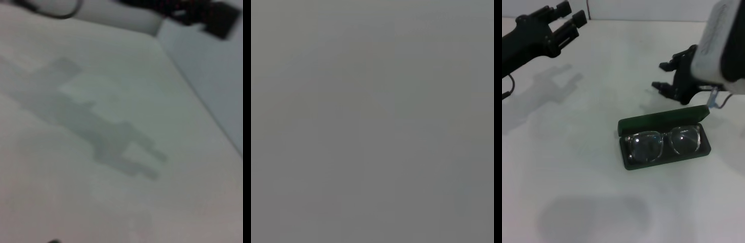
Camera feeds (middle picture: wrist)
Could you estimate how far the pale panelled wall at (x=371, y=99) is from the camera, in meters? 0.475 m
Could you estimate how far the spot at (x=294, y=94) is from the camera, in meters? 0.435 m
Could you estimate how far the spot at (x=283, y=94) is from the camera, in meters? 0.430 m
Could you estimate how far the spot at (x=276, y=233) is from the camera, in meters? 0.431 m
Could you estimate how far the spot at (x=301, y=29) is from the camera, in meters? 0.436 m
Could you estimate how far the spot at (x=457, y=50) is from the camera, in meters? 0.528 m
